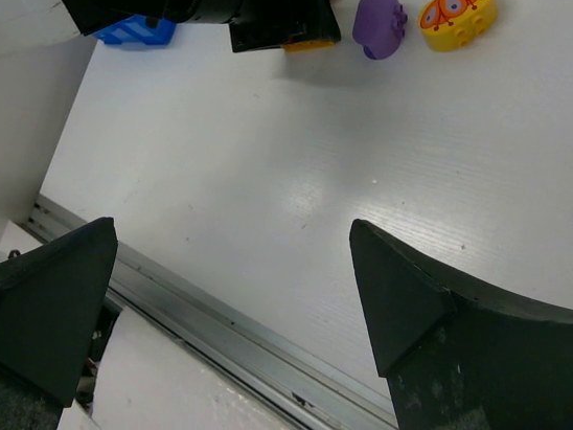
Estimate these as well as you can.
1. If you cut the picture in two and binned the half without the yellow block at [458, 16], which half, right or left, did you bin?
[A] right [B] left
B
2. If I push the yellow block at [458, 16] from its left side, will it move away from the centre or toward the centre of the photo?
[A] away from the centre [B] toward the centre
A
